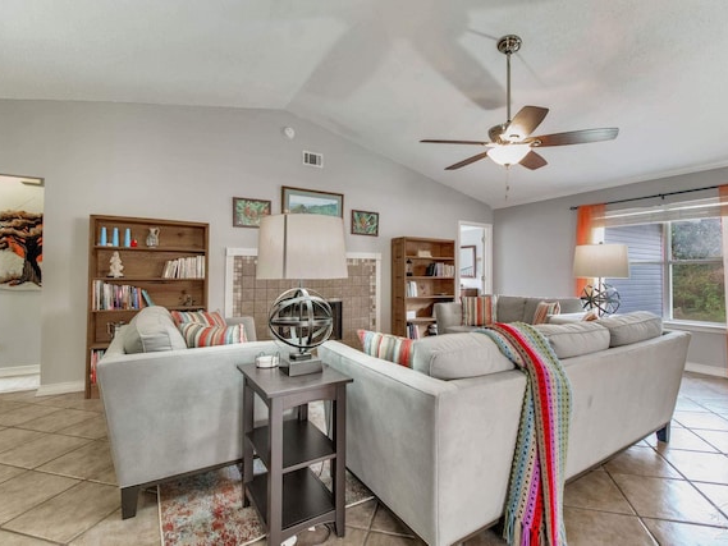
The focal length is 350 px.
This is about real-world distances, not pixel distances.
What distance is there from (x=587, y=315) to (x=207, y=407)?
295cm

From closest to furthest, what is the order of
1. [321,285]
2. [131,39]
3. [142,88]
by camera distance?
[131,39] < [142,88] < [321,285]

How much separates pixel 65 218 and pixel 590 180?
6.18 m

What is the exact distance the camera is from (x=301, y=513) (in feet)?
4.73

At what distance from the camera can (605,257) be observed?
120 inches

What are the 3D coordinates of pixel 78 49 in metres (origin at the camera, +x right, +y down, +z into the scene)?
(-2.06, -1.62, 2.56)

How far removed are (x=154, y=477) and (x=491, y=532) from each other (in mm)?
1568

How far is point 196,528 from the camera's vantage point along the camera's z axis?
60.9 inches

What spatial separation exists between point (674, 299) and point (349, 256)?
4.24 metres

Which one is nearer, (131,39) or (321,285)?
(131,39)

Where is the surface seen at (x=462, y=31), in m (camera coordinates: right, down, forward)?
(0.73, -1.78, 2.54)

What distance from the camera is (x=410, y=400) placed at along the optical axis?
1.26 meters

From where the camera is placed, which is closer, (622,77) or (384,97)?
(622,77)

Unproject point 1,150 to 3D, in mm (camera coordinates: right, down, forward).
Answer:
(-3223, -1095, 3180)

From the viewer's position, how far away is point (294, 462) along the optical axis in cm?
140

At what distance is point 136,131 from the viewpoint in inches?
143

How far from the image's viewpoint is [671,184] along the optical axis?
4.20 metres

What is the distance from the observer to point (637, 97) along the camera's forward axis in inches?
117

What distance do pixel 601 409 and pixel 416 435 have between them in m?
1.15

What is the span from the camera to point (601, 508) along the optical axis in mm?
1662

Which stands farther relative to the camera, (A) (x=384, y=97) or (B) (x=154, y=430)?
(A) (x=384, y=97)

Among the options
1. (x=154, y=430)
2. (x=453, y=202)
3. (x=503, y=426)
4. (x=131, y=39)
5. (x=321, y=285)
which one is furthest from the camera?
(x=453, y=202)

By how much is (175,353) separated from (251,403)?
1.42ft
